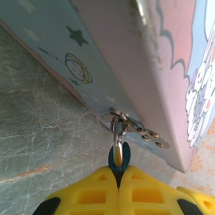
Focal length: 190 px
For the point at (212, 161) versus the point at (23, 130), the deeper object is the point at (212, 161).
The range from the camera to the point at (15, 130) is 10.4 cm.
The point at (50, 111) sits 11.9 cm from the camera.
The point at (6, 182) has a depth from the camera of 11.2 cm.
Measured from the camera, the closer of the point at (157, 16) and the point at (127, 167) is the point at (157, 16).
